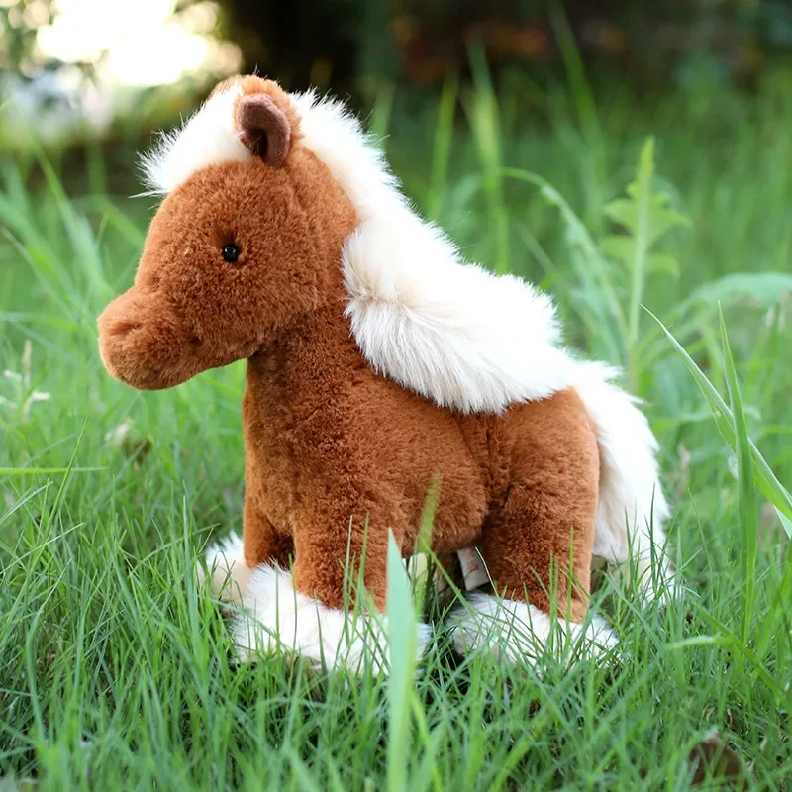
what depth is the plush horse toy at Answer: Its depth is about 61.8 cm.
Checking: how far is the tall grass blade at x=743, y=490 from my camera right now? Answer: About 60.4 cm.
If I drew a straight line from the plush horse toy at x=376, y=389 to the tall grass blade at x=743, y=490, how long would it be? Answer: Estimated: 16.9 cm.
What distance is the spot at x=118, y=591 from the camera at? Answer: 64.6 cm, roughly.
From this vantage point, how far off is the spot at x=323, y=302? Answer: About 61.6 cm from the camera.
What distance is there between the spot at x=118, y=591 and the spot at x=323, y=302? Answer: About 16.9 cm.
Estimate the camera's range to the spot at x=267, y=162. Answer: 59.9 cm, roughly.
